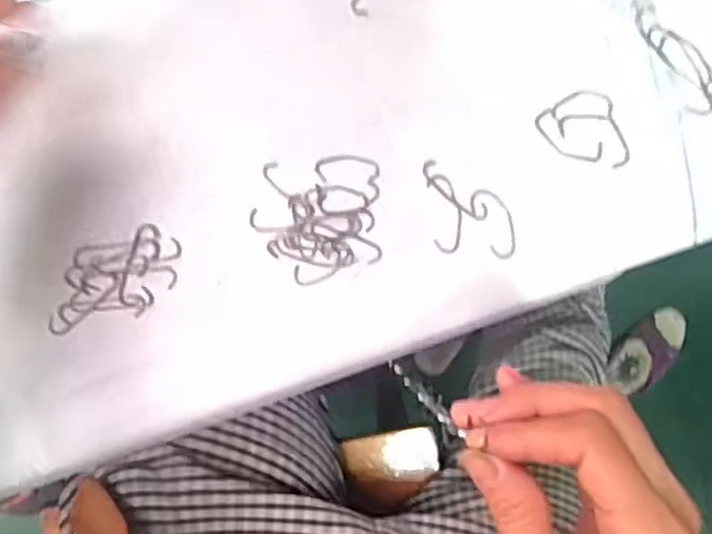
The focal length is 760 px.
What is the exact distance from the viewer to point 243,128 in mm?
404

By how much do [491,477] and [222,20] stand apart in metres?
0.27

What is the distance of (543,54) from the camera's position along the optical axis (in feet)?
1.33

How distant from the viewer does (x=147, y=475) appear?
1.522ft

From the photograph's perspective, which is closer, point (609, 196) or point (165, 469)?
point (609, 196)

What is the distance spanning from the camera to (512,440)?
9.92 inches

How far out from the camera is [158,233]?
0.40 meters

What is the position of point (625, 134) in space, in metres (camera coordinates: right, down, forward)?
(0.145, -0.072, 0.401)

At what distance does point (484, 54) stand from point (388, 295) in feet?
0.45

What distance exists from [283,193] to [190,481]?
187 millimetres

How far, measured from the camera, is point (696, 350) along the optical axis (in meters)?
1.24

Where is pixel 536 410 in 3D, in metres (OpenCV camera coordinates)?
(0.064, 0.051, 0.261)

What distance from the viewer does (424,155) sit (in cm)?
40.4

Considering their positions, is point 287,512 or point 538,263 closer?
point 538,263

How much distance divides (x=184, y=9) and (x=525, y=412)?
275 mm

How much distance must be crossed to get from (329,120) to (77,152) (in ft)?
0.42

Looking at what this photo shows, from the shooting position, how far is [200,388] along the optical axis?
0.40 m

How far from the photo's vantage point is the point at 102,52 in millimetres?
403

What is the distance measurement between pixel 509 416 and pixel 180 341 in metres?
0.20

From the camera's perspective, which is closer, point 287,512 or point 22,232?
point 22,232

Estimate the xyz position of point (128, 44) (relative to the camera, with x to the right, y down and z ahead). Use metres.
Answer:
(-0.114, -0.112, 0.404)
